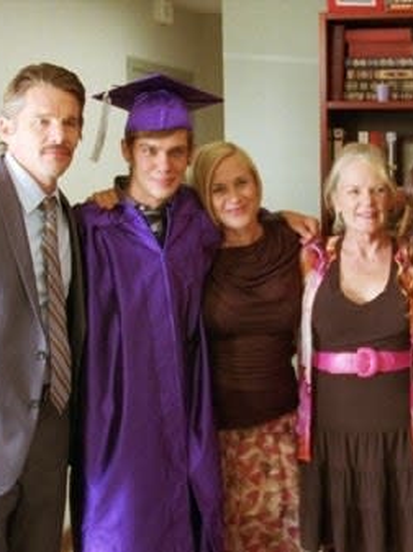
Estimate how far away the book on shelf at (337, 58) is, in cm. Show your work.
Edges: (338, 24), (335, 100)
Physical span ~ 22.5 cm
Span in the image = sqrt((338 - 335)**2 + (100 - 24)**2) = 76 px
Focal length ~ 900 px
Depth = focal length * physical span / span in the image = 900 * 22.5 / 76 = 266.4 cm
